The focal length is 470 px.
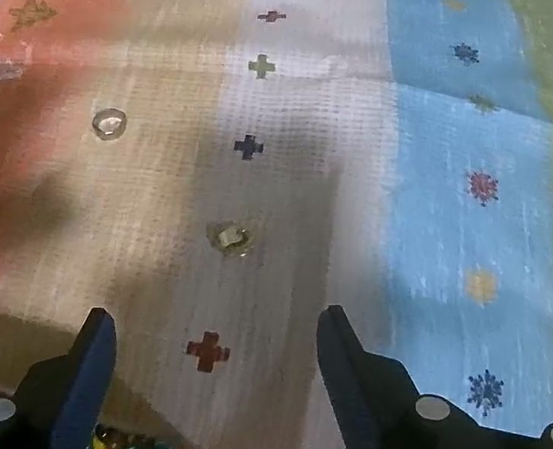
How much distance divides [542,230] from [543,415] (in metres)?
0.109

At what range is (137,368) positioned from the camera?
0.212 m

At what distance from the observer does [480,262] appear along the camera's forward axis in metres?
0.243

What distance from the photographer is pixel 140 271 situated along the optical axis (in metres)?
0.233

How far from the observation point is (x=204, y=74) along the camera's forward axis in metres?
0.287

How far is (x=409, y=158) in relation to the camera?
0.855 ft

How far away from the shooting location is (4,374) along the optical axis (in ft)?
0.663

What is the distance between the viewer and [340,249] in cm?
24.0

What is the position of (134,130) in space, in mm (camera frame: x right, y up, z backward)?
(-85, 57, -270)

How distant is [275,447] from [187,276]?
0.314 feet

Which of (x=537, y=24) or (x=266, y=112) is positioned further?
(x=537, y=24)

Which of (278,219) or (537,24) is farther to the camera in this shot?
(537,24)

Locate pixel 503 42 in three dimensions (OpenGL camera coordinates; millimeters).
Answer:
(184, 140, -321)

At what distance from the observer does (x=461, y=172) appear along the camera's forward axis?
0.262 meters

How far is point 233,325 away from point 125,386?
0.061m

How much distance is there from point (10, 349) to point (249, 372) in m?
0.123

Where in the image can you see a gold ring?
(231, 237)

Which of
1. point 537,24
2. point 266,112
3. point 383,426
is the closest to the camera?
point 383,426
